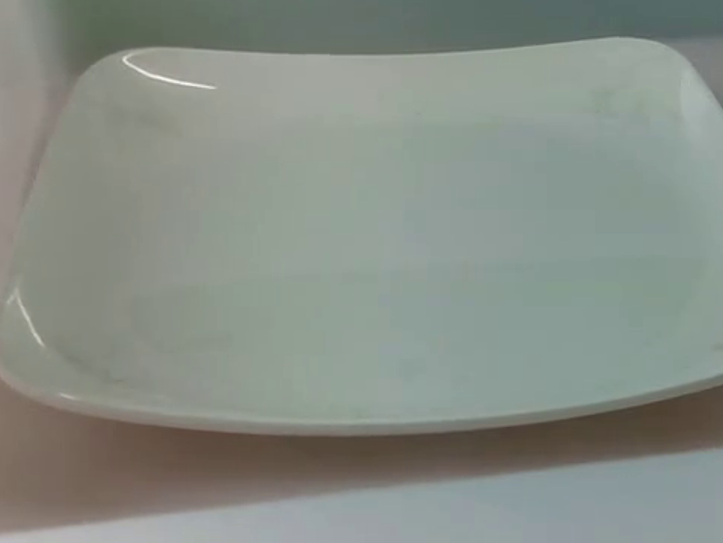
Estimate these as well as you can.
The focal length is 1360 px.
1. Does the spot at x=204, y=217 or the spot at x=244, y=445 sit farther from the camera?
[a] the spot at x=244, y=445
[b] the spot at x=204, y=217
[b] the spot at x=204, y=217
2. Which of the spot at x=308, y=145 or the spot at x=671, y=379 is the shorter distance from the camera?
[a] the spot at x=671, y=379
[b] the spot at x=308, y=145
[a] the spot at x=671, y=379
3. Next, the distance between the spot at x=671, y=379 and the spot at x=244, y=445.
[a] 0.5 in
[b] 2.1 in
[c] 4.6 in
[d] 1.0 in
[c] 4.6 in
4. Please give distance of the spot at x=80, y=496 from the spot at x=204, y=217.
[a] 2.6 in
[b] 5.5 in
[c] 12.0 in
[b] 5.5 in
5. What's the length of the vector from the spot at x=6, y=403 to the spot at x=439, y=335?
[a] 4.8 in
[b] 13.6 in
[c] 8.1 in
[a] 4.8 in
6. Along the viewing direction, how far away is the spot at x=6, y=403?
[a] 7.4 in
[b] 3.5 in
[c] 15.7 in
[c] 15.7 in
